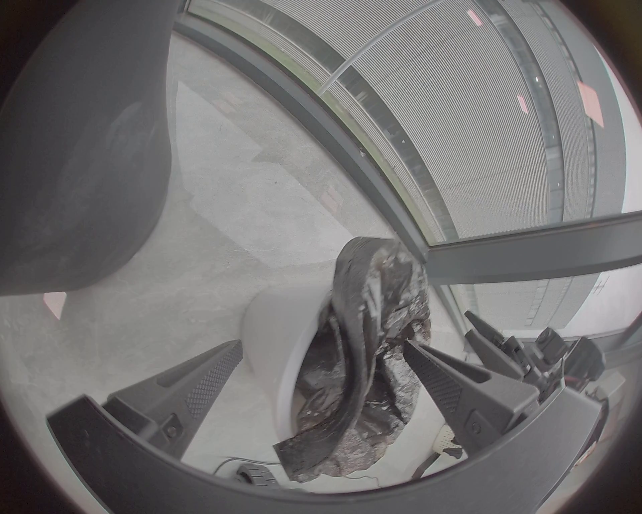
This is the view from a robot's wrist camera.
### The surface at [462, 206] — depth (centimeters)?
48.4 cm

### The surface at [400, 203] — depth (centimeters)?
59.2 cm

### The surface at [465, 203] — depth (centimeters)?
46.8 cm

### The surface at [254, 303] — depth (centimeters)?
29.3 cm

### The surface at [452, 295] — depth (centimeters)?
93.1 cm

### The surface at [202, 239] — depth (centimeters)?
26.7 cm

